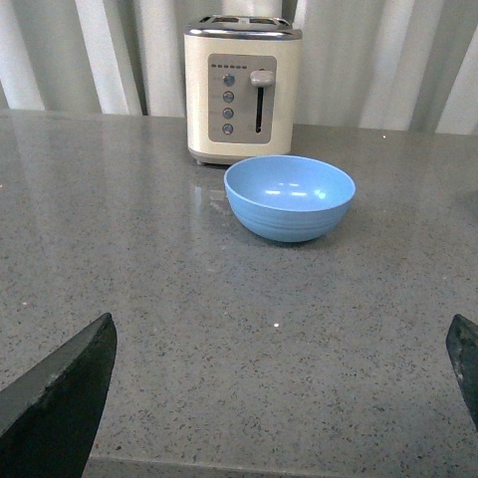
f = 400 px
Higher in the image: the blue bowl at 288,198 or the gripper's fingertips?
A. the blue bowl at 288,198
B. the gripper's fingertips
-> A.
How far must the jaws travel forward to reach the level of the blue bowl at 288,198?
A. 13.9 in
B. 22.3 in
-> A.
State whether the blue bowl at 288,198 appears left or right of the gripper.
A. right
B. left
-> A.
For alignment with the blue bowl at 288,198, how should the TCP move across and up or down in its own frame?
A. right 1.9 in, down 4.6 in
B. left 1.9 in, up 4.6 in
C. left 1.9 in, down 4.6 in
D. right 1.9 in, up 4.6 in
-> A.
